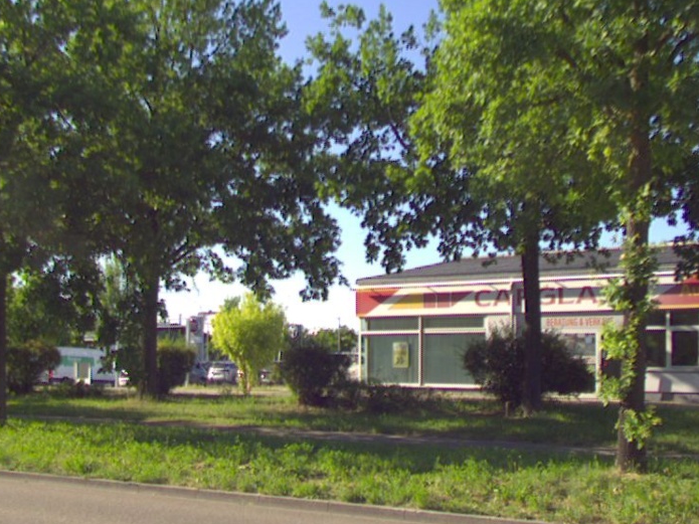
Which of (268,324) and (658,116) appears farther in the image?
(268,324)

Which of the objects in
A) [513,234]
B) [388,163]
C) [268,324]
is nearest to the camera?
[513,234]

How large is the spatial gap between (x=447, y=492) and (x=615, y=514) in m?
1.94

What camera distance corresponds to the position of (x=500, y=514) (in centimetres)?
1070

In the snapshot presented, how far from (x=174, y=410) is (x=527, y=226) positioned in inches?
498

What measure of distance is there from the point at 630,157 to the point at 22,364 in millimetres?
25265

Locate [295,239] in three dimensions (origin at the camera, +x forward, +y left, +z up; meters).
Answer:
(27.75, 1.53, 0.59)

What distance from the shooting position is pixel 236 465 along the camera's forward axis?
1413 centimetres

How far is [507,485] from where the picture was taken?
11.8 metres

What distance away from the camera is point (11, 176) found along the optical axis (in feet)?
53.7

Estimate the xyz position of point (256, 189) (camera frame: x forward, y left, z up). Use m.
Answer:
(26.29, 2.45, 1.82)

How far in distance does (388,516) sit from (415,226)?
1417 cm

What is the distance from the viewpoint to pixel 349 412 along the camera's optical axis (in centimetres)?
2518

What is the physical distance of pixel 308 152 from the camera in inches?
1122

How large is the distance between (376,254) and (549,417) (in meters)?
5.07

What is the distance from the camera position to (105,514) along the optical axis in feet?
35.7

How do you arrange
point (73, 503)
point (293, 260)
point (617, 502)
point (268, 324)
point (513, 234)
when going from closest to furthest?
point (617, 502)
point (73, 503)
point (513, 234)
point (293, 260)
point (268, 324)

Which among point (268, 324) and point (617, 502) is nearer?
point (617, 502)

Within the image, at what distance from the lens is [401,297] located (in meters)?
36.6

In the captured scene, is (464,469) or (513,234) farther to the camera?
(513,234)

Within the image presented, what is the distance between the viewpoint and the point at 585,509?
10365 millimetres

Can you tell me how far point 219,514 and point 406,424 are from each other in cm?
1092

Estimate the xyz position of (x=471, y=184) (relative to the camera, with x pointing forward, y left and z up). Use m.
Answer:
(19.51, -2.26, 1.41)
